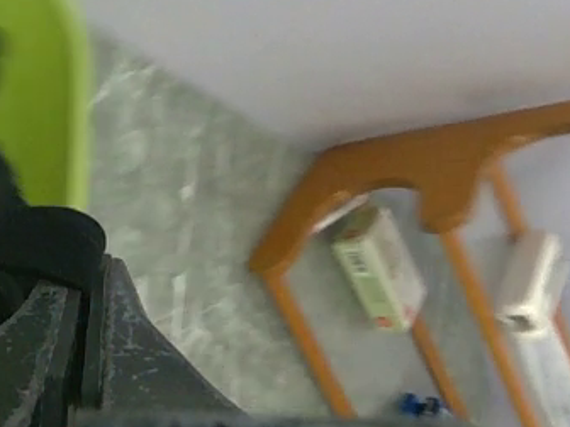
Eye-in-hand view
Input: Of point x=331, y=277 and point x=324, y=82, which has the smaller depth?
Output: Point x=324, y=82.
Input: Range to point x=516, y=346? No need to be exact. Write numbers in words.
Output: Twenty-six inches.
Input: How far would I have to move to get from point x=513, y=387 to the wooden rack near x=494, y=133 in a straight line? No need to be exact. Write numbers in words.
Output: Eight inches.
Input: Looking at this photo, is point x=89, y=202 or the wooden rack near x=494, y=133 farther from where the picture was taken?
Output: The wooden rack near x=494, y=133.
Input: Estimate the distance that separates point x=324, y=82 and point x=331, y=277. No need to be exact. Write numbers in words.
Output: Eight inches.
